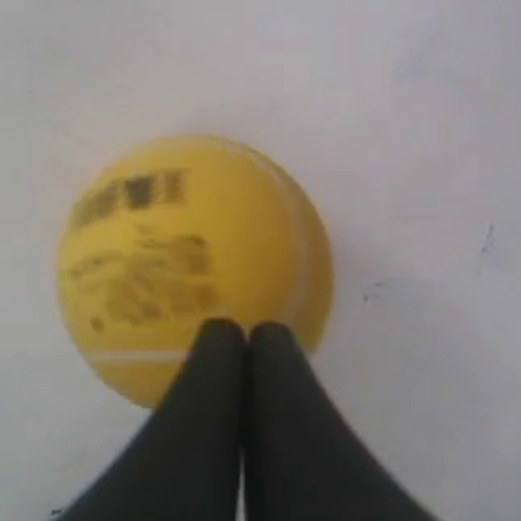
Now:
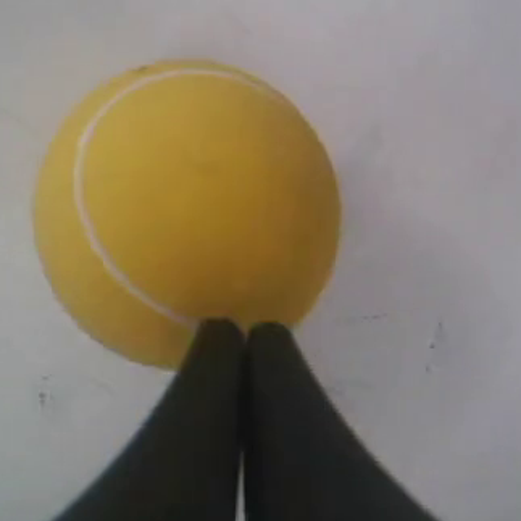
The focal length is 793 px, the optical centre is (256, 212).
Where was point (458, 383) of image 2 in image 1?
[507, 288]
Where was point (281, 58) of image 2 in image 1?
out of view
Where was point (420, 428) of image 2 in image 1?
[468, 330]
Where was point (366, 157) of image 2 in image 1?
[424, 57]
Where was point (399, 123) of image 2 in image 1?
[456, 25]
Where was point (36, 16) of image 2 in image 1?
out of view
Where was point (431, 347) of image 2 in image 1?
[481, 250]
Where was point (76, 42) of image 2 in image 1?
out of view
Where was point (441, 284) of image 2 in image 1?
[492, 188]
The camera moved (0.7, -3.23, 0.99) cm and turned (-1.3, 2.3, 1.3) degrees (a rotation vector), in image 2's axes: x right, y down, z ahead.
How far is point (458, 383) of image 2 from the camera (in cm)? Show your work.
Match in image 1: (507, 288)
Lens distortion: small
Without the rotation = (507, 288) rotated by (1.3, -2.3, -1.3) degrees = (473, 264)
Disparity in y = 264 - 383 = -119 px
Pixels from centre = 264 - 212 = 52 px
Depth = (focal length · move down - pixels from centre · move ahead) / disparity = (793 · (-3.23) - 52 · 0.99) / (-119) = (-2561.39 - 51.48) / (-119) = -2612.87 / (-119) = 22.0 cm
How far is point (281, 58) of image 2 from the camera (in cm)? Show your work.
Match in image 1: out of view, so can't triangulate
Estimated depth ≈ 18.9 cm
